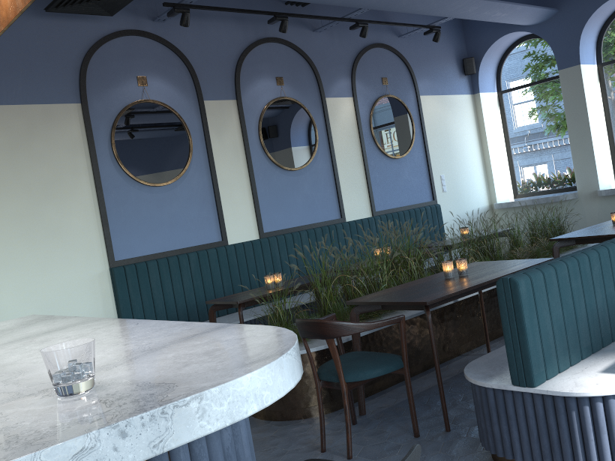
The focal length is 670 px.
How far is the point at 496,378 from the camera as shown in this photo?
10.4 ft

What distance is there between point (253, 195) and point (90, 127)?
187 cm

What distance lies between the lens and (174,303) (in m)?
6.47

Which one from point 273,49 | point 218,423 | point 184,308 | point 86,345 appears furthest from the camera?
point 273,49

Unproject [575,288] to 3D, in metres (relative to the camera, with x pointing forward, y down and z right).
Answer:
(3.21, 0.29, 1.31)

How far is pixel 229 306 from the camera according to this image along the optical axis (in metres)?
5.67

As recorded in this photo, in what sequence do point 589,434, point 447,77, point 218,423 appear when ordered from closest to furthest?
point 218,423, point 589,434, point 447,77

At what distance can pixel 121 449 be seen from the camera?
114 cm

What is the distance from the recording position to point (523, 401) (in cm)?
302

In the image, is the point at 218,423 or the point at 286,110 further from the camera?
the point at 286,110

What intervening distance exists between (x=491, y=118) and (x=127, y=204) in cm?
606

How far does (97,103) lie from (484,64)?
6.08 m

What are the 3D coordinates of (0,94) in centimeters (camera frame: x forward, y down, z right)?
(568, -115, -259)

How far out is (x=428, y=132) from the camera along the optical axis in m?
9.26

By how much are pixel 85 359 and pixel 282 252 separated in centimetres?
595

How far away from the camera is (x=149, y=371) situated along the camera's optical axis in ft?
4.98

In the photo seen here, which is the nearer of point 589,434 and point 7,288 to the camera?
point 589,434

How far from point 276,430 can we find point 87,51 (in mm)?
3937

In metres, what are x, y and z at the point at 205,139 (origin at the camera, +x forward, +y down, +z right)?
(6.91, -0.95, -1.05)

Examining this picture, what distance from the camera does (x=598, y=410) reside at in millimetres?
2778

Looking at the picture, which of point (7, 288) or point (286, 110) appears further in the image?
point (286, 110)

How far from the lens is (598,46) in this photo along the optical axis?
8.94 meters

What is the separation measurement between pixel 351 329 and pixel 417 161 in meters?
5.77
